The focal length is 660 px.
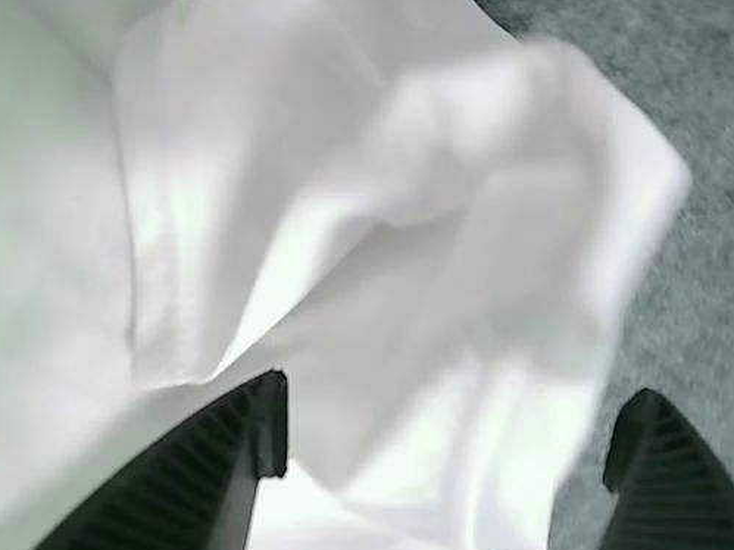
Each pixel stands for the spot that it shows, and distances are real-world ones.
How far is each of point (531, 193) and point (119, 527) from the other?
0.142m

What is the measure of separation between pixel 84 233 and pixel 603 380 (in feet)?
0.544

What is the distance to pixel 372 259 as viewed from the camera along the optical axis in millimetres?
203

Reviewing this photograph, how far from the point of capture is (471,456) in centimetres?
20.7

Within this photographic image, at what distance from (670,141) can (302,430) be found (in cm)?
14.5

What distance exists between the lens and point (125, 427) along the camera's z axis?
198mm

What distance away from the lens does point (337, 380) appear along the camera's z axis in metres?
0.205

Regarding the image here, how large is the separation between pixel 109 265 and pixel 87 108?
45mm

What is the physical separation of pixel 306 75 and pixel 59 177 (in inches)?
2.99

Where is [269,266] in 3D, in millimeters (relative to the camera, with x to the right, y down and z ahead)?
(-29, -2, 196)

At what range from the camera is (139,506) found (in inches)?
3.58

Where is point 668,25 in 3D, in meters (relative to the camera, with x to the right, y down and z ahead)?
(0.093, -0.077, 0.204)

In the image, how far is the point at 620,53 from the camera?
203 millimetres

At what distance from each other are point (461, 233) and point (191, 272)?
82 mm

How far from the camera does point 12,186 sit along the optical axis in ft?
0.615

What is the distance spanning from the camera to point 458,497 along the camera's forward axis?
20.9 cm

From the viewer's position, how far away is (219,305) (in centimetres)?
19.6

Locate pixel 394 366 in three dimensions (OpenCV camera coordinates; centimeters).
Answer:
(0.9, 2.8, 20.5)
